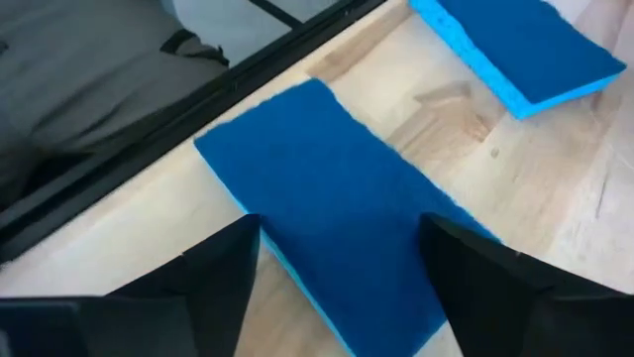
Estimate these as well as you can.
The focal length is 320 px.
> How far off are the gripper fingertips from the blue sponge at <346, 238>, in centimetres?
0.3 centimetres
